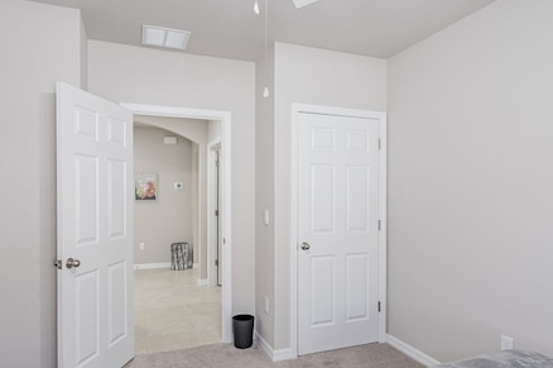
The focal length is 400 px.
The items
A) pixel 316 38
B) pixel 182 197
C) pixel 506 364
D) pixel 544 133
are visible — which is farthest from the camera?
pixel 182 197

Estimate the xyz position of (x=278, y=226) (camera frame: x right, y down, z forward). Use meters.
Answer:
(0.01, 0.36, 3.31)

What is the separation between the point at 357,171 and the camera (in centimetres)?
359

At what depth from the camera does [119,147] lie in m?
3.03

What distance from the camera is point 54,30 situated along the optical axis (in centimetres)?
268

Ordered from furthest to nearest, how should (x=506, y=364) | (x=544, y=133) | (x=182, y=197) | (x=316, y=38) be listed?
(x=182, y=197) → (x=316, y=38) → (x=544, y=133) → (x=506, y=364)

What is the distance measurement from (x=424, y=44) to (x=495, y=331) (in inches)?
86.3

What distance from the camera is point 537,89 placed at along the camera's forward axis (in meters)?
2.37

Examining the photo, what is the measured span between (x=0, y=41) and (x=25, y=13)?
24 centimetres

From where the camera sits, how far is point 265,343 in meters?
3.43

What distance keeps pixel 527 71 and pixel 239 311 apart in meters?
2.94

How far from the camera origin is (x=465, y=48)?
2867mm

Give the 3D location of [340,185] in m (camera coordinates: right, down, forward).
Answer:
(0.56, 0.01, 3.52)

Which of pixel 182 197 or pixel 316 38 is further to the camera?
pixel 182 197

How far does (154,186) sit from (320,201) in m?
4.59

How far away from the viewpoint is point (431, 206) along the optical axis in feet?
10.4

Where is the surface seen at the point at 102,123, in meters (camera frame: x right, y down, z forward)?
(-1.23, -0.43, 2.81)

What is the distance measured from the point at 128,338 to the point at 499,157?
3039 millimetres

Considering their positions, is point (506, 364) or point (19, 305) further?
point (19, 305)

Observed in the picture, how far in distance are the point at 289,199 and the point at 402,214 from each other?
1.01 m

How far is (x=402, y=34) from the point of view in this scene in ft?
10.4

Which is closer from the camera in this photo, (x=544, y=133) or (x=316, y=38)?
(x=544, y=133)

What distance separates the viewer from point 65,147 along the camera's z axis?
2.44 m
